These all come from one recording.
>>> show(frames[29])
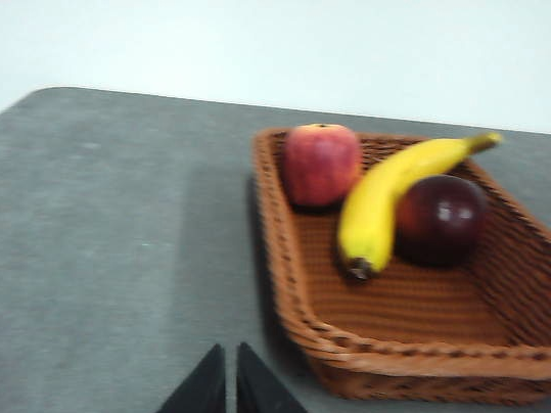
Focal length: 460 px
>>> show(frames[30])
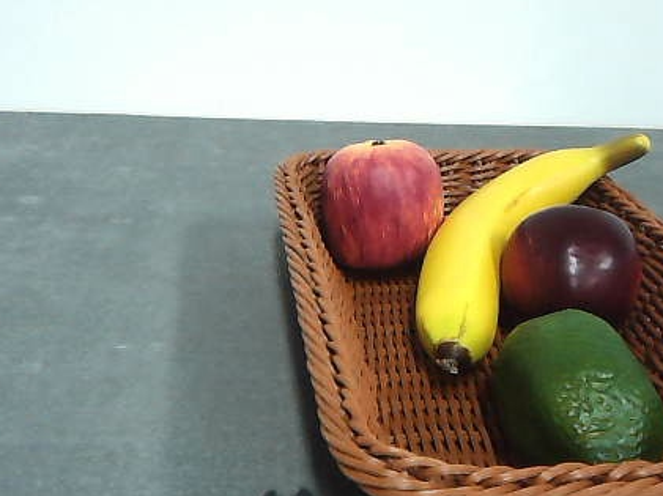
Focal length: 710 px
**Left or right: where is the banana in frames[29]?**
right

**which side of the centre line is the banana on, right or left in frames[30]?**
right

